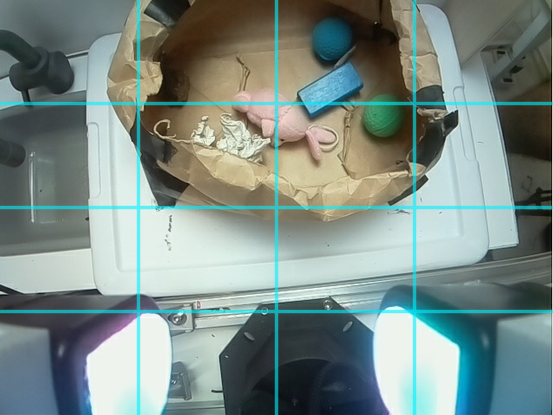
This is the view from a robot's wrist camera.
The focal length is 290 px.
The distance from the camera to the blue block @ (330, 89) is 29.4 cm.
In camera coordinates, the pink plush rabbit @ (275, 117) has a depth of 29.3 cm.
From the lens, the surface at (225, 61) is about 31.5 cm away.
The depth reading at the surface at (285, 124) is 29.4 cm.
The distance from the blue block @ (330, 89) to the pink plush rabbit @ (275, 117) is 6.5 cm.
